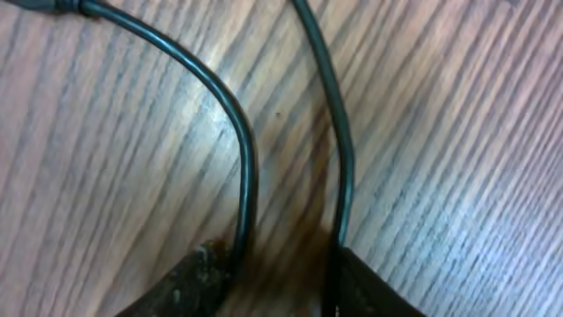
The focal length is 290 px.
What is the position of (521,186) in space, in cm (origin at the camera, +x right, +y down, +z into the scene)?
(8.2, 1.0, 9.5)

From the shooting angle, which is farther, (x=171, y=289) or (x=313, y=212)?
(x=313, y=212)

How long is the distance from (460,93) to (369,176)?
1.58 inches

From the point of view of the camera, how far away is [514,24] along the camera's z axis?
0.300ft

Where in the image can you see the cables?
(248, 176)

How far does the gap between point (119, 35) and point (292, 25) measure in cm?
5.7

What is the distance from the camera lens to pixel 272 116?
9.5cm

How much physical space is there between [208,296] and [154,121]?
0.057m

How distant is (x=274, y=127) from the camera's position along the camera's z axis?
0.095 metres

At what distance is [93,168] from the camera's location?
0.318 feet

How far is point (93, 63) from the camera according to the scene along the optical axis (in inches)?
3.71

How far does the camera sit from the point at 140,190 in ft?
0.319

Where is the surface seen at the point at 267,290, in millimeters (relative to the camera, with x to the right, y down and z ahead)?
(-4, 46, 99)

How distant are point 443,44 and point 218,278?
10.5 cm

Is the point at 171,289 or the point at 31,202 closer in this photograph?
the point at 171,289

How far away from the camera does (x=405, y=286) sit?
0.099 meters

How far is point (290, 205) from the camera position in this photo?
97mm
